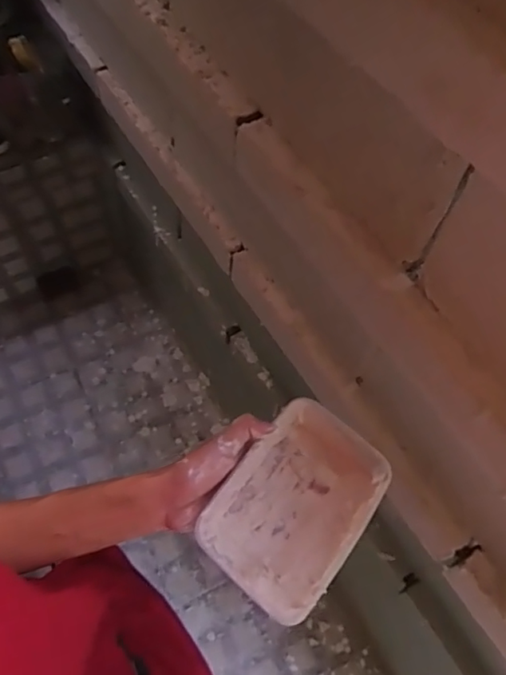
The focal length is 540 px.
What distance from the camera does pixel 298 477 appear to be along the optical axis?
51.7 centimetres

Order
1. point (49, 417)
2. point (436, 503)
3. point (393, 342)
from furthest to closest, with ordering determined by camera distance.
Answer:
point (49, 417), point (436, 503), point (393, 342)

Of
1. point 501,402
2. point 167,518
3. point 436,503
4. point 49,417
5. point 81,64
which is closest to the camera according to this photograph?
point 167,518

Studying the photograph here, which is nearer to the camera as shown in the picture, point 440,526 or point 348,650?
point 440,526

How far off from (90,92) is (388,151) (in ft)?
3.43

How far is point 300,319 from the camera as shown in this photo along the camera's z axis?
36.80 inches

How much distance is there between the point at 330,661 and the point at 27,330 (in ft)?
4.34

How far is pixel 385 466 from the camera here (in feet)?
1.62

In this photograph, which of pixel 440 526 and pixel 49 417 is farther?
pixel 49 417

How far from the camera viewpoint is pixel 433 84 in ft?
1.51

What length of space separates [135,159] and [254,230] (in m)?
0.65

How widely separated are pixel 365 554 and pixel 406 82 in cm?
130.1

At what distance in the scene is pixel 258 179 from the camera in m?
0.76

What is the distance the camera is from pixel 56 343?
1.76 meters

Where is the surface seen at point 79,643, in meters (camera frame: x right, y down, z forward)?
(-0.111, 0.196, 0.346)

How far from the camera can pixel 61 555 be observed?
1.476 feet

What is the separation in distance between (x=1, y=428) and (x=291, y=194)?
49.72 inches

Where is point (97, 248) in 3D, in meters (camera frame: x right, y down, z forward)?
(-0.521, -0.299, 1.815)

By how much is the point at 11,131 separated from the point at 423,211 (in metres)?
1.17

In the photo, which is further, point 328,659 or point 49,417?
point 49,417

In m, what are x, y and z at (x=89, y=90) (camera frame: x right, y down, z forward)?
(-0.408, -0.617, 1.351)

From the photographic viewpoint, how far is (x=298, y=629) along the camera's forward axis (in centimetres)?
144.4

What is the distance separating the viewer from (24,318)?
176.9 centimetres
